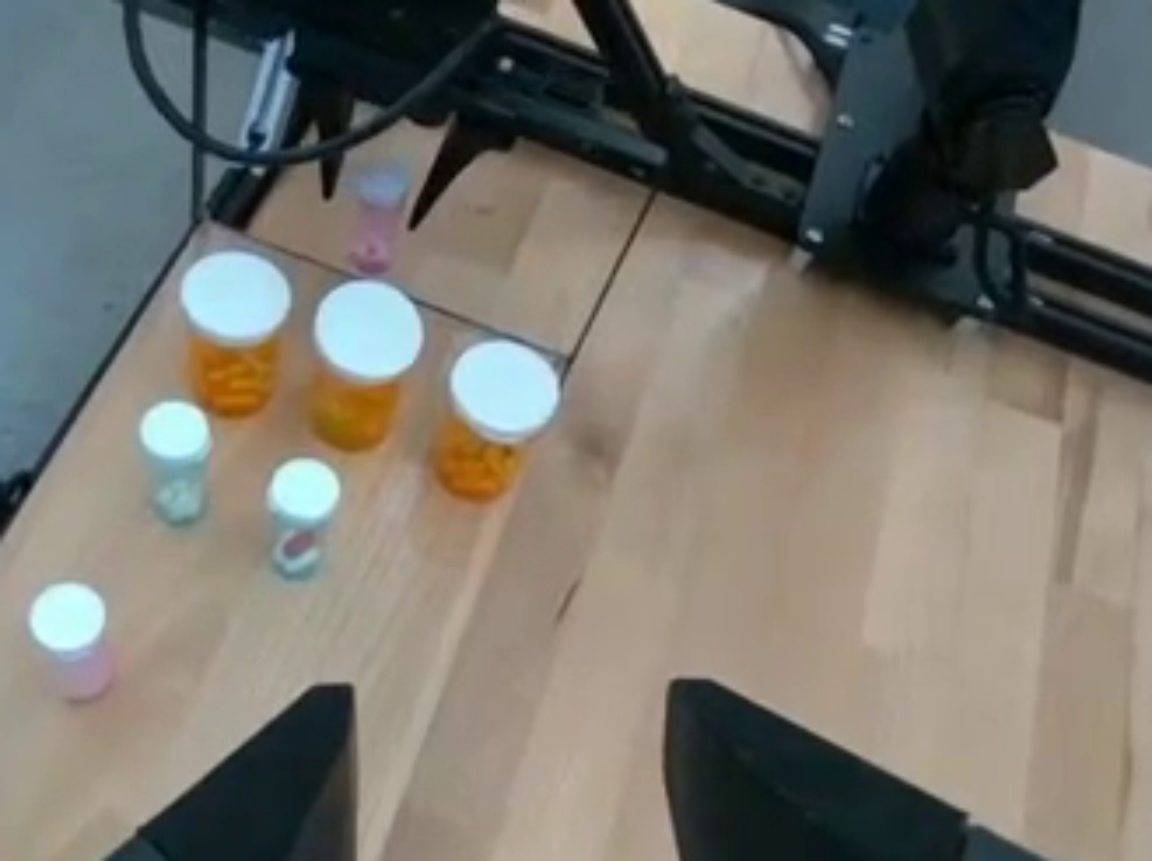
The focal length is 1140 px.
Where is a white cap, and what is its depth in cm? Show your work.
Pixel: (229, 285)
Edge pixels: (183, 299), (288, 299)
Apparent span = 288 - 183 = 105 px
Real span ≈ 4.4 cm
Distance = focal length × real span / apparent span = 1140 × 4.4 / 105 = 47.8 cm
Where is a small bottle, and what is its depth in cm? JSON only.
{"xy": [309, 491], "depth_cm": 44.3}
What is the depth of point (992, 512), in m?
0.619
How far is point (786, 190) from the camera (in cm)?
67.7
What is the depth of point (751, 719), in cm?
9.5
